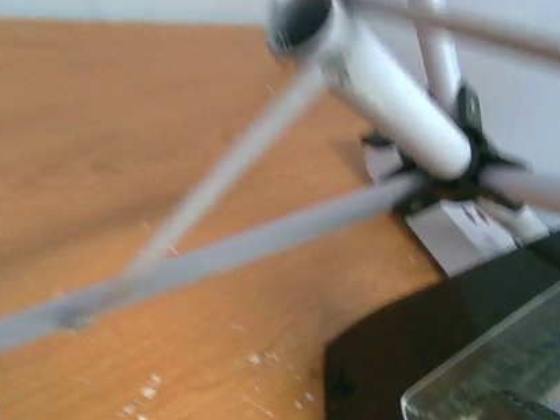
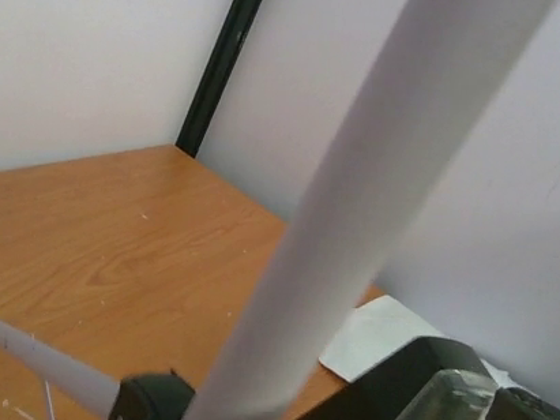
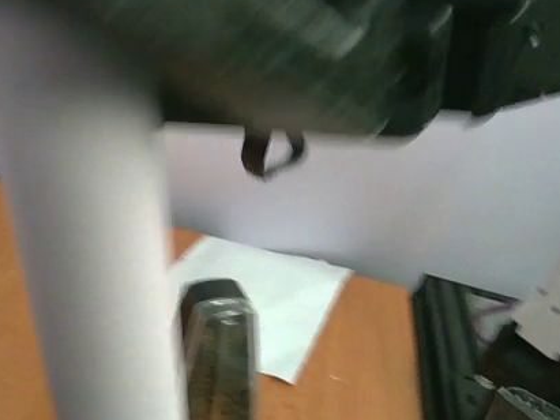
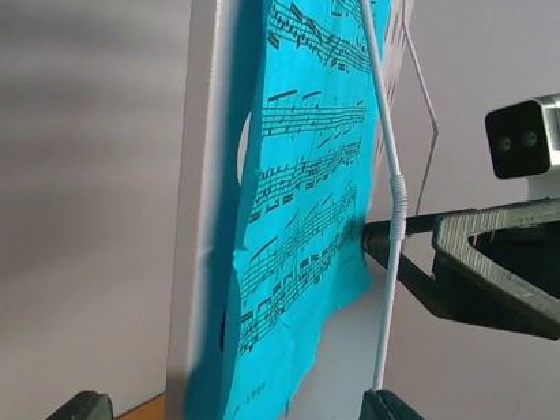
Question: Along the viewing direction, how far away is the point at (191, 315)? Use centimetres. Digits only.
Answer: 10.8

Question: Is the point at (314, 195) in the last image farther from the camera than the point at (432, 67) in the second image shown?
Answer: yes

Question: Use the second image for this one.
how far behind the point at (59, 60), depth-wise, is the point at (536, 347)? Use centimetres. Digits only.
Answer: 14.0

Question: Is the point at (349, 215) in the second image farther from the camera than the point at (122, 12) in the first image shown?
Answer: no

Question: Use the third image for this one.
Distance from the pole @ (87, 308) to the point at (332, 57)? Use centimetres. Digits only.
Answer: 4.3

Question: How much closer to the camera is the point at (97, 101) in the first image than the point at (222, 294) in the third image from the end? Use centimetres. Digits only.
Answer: 10.5

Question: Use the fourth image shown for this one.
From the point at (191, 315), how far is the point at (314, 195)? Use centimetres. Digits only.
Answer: 7.8

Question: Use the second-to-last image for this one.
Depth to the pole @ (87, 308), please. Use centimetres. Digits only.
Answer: 6.3

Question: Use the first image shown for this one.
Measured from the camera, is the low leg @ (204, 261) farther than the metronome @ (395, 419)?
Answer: no

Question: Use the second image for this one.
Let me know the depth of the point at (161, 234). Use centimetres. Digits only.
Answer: 60.8

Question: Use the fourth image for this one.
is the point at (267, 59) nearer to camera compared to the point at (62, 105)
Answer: yes

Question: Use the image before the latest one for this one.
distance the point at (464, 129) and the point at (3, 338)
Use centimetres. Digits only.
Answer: 60.9

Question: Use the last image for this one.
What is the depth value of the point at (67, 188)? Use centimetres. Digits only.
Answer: 58.1

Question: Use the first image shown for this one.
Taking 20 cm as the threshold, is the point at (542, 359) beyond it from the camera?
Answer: yes

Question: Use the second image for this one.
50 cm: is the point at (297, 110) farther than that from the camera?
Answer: yes

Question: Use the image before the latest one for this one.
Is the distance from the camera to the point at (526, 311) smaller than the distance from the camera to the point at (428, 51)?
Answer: no

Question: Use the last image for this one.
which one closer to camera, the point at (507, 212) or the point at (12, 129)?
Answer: point at (507, 212)

